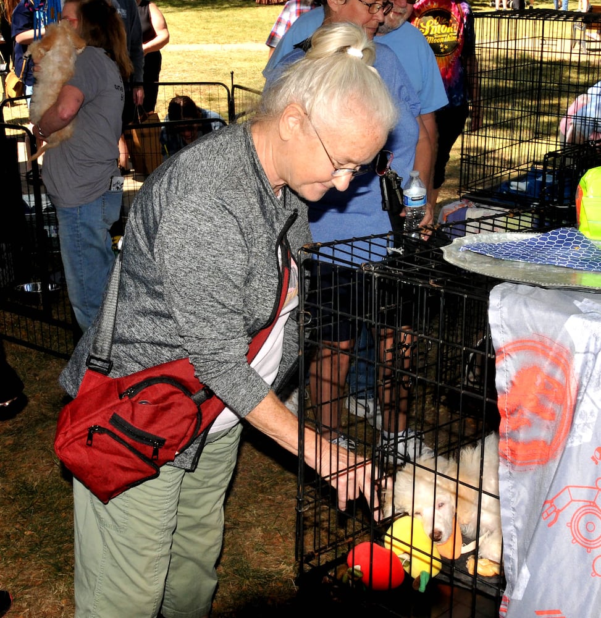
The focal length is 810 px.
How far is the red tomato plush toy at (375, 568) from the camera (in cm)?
258.0
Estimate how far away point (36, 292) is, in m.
5.727
